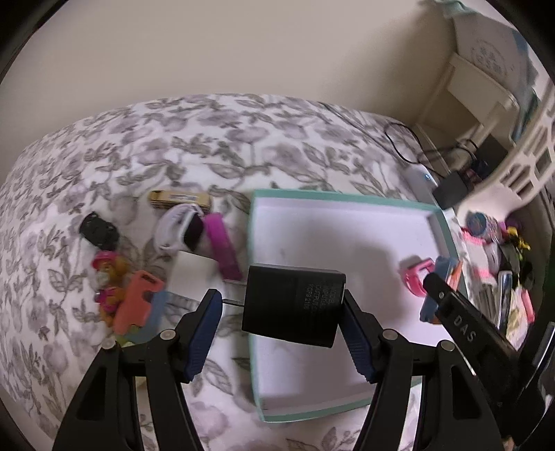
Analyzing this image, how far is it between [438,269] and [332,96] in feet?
1.505

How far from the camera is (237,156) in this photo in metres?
0.289

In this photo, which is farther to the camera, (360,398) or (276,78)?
(276,78)

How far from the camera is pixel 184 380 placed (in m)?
0.059

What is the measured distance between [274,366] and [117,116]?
1.843 feet

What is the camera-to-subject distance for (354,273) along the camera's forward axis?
0.760ft

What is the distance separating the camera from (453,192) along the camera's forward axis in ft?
0.788

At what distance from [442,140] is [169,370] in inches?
29.55

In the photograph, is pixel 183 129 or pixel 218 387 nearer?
pixel 218 387

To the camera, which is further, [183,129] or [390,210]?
[183,129]

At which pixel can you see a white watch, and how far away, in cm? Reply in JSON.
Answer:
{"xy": [180, 230], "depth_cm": 19.8}

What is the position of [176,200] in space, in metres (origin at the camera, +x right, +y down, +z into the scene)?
(-0.116, -0.044, 0.225)

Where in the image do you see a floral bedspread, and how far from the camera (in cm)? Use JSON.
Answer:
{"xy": [194, 138], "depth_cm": 30.0}

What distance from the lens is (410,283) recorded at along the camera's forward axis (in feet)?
0.741

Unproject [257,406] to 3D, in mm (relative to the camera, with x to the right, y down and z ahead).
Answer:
(-16, 141, 138)

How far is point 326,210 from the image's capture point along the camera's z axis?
0.264 meters

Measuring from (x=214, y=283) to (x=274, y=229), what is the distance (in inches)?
3.59

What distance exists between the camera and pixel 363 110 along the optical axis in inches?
17.93

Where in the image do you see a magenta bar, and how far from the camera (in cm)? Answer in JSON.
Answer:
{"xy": [222, 246], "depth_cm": 22.0}

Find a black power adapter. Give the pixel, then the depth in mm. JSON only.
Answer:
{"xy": [293, 305], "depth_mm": 106}

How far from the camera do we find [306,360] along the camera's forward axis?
18.5cm

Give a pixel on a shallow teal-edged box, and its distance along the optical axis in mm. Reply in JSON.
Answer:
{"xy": [347, 199], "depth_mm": 253}

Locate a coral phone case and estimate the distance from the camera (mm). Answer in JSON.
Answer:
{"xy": [138, 298], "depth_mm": 167}
